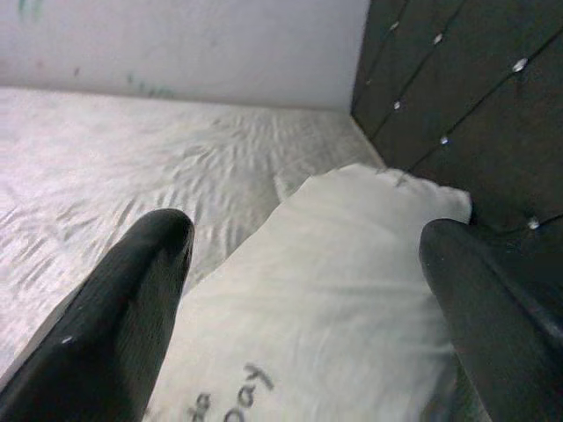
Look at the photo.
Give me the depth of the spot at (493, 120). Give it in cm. 59.1
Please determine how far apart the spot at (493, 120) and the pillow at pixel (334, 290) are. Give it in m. 0.423
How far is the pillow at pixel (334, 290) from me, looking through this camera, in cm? 38.5
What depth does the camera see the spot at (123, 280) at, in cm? 6.7
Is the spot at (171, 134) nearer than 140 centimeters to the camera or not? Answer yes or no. yes
